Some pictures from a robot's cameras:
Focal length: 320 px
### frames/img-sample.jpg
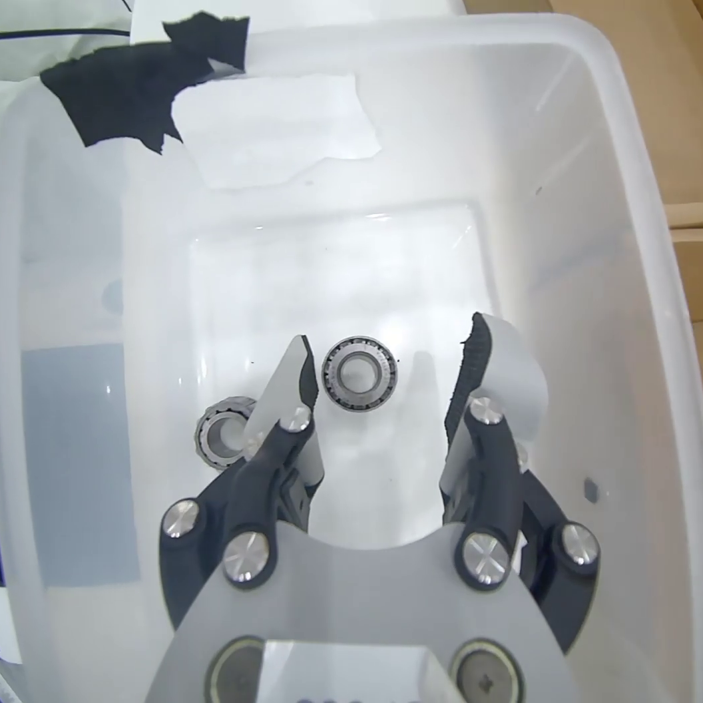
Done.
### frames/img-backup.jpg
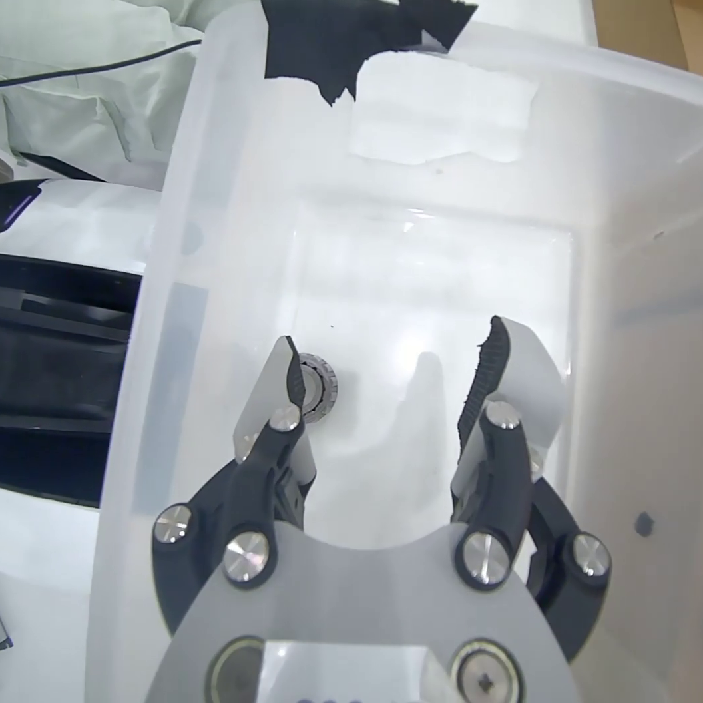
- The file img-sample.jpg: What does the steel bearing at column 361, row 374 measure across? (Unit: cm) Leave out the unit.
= 3.9
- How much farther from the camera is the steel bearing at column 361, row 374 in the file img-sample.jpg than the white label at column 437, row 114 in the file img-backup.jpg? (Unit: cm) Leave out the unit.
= 5.0
